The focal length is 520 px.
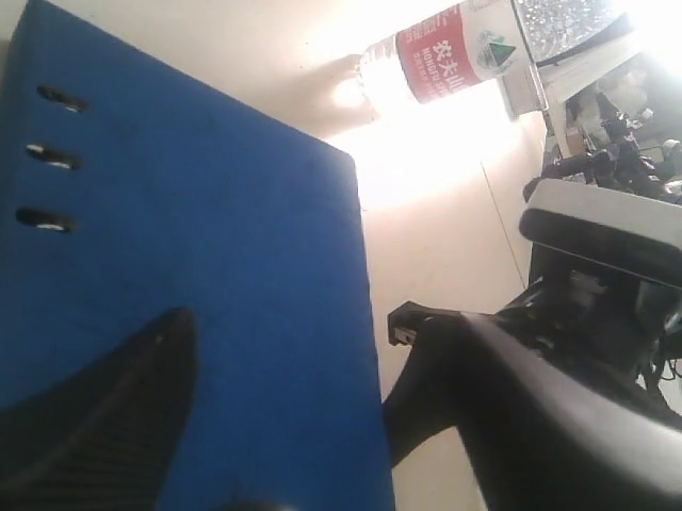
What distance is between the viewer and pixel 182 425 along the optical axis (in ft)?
0.36

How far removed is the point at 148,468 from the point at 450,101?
2.029 ft

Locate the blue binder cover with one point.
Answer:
(214,267)

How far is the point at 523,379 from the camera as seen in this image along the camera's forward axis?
0.09 metres

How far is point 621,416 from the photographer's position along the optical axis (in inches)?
3.05

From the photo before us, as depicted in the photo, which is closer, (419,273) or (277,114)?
(277,114)

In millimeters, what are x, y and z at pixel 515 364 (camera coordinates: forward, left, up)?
(94, -31, -24)

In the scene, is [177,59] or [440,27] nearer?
[177,59]

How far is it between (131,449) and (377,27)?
459mm

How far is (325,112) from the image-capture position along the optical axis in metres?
0.35

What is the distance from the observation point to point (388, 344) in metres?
0.34

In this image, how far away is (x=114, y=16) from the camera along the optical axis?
0.702ft

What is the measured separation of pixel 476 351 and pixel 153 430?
0.06 meters

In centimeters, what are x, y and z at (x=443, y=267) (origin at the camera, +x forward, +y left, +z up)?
(47.0, -9.4, -3.2)

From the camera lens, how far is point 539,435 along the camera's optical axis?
8.1 centimetres

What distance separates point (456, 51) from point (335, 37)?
0.296 feet

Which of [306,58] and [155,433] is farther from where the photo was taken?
[306,58]

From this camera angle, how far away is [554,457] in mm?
76
